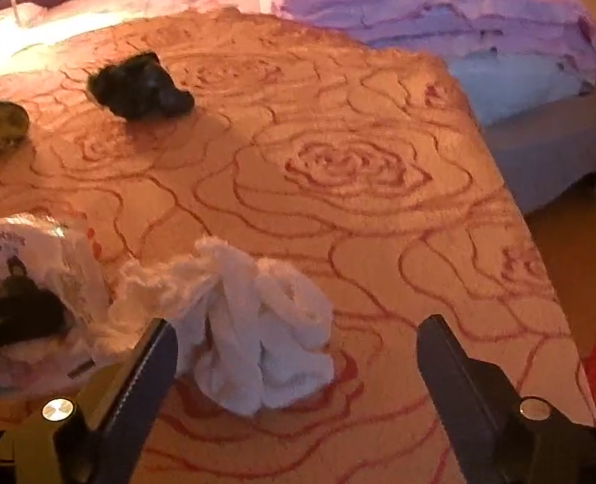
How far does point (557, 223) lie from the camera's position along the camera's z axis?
1.023 metres

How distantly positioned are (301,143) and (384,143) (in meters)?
0.052

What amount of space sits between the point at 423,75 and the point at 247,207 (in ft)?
0.689

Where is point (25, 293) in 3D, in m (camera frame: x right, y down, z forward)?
(-0.103, 0.021, 0.140)

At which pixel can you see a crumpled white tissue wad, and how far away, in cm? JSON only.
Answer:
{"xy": [246, 332], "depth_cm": 13.6}

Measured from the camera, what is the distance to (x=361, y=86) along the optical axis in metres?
0.316

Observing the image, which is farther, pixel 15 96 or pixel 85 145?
pixel 15 96

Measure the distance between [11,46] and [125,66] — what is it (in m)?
0.964

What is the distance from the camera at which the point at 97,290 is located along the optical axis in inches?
6.44

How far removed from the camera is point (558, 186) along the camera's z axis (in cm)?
96.6

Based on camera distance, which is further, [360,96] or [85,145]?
[360,96]

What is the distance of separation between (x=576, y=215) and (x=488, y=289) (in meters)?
1.115

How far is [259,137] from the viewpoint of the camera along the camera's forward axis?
0.265 meters

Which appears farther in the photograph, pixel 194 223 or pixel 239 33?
pixel 239 33

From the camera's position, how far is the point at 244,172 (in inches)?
9.50

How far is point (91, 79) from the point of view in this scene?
0.251m

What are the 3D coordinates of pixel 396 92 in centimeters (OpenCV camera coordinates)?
(7.5, -11.3, 30.8)

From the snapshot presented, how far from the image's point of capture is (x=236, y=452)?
0.450 ft
